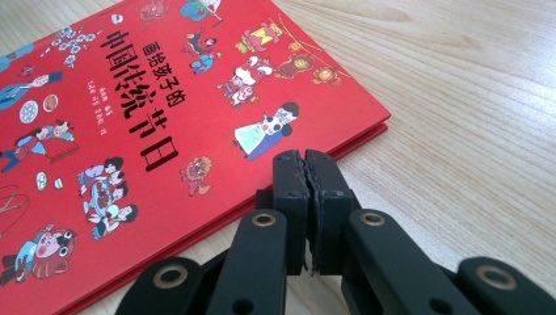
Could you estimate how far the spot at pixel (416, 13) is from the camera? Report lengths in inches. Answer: Looks like 6.1 in.
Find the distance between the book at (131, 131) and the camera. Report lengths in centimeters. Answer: Its depth is about 12.9 cm.
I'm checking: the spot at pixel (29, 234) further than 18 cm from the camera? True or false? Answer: False.
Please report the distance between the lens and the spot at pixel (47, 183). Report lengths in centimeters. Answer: It's 11.8 cm away.
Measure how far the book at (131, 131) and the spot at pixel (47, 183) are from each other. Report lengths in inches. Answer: 1.5 in or so.
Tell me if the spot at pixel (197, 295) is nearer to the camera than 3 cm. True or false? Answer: False.
